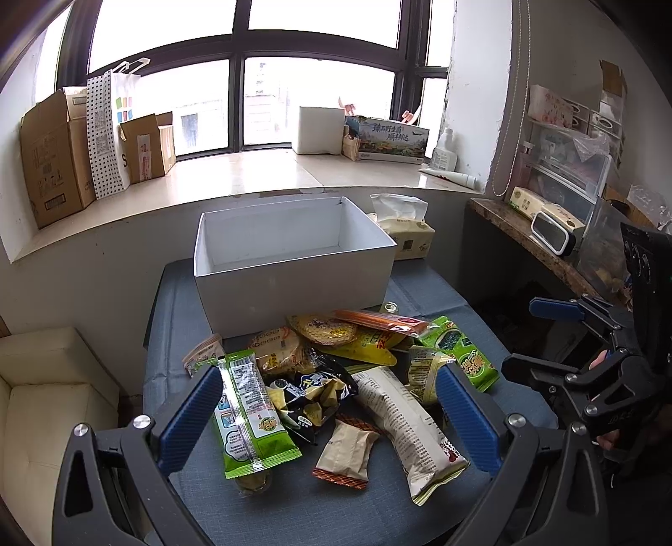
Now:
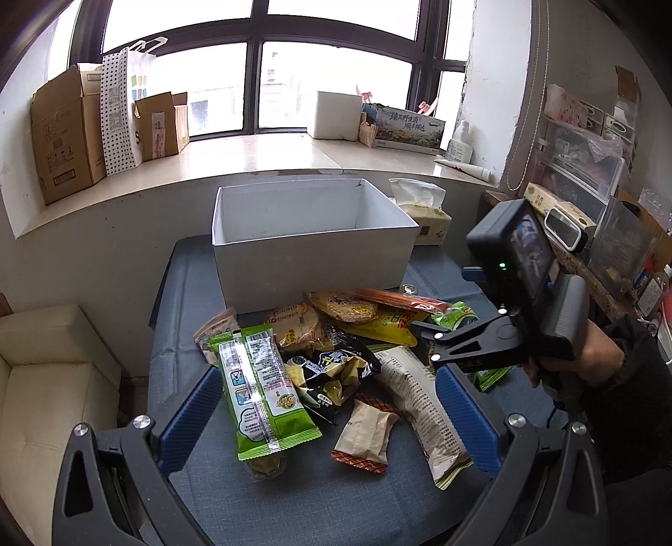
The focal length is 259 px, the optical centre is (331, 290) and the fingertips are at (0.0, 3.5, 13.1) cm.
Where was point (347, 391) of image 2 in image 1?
[327, 412]
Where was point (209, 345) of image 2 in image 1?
[197, 370]
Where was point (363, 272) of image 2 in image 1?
[344, 293]
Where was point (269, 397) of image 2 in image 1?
[252, 420]
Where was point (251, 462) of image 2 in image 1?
[238, 480]
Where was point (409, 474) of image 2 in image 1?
[389, 489]
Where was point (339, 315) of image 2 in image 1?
[318, 339]
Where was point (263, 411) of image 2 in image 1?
[246, 433]
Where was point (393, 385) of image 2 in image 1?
[371, 405]
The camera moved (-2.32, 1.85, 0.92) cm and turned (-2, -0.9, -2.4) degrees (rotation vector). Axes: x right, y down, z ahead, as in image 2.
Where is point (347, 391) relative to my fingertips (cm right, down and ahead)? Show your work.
Match in image 1: (327, 412)
Lens distortion: too large to triangulate
Depth ≈ 27.2 cm
Right of the camera ≈ 1.8 cm
Down from the camera ≈ 11.2 cm
Offset = (right, down, depth) − fingertips = (1.8, 11.2, 27.2) − (0.0, 3.5, 13.1) = (1.8, 7.7, 14.1) cm
Is that point where the fingertips would close? no
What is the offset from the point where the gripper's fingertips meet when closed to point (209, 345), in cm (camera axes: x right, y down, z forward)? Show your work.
Match in image 1: (197, 370)
Lens distortion: too large to triangulate
Depth ≈ 28.7 cm
Right of the camera ≈ -14.9 cm
Down from the camera ≈ 6.7 cm
Offset = (right, down, depth) − fingertips = (-14.9, 6.7, 28.7) − (0.0, 3.5, 13.1) = (-14.9, 3.2, 15.6) cm
Is that point where the fingertips would close? no
